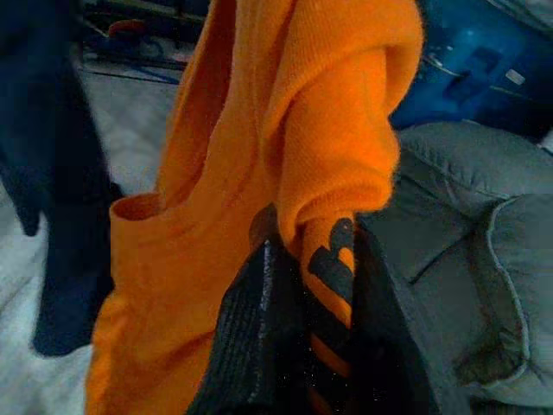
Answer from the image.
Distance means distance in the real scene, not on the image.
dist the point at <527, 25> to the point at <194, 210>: 0.721 m
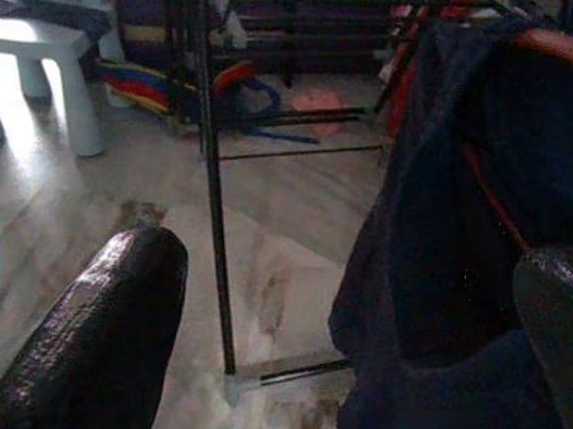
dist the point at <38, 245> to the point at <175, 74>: 0.467 m
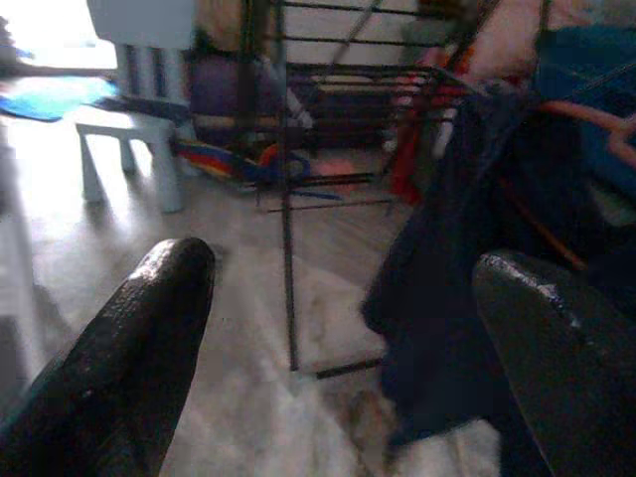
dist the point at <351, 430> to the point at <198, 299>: 0.821 m
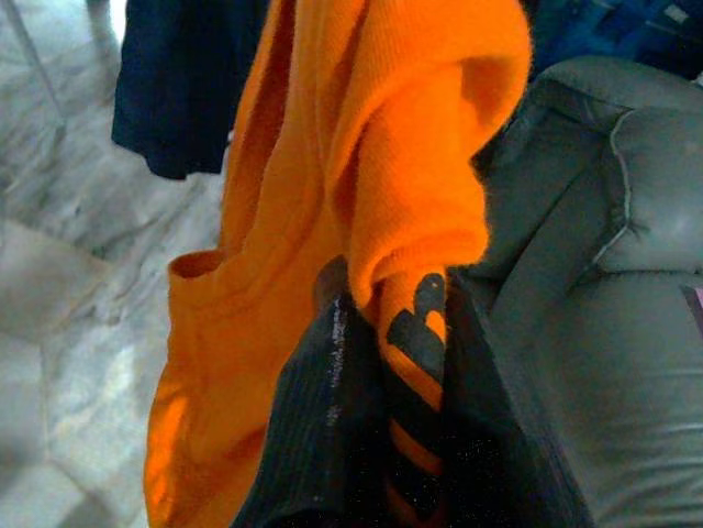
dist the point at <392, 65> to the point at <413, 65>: 0.003 m
